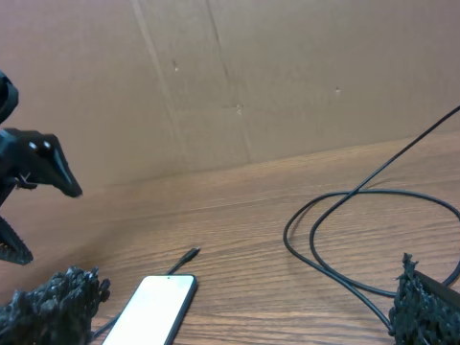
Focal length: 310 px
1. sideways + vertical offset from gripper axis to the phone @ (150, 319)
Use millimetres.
Go 106 mm to the left and 209 mm down.
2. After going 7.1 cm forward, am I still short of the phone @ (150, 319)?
yes
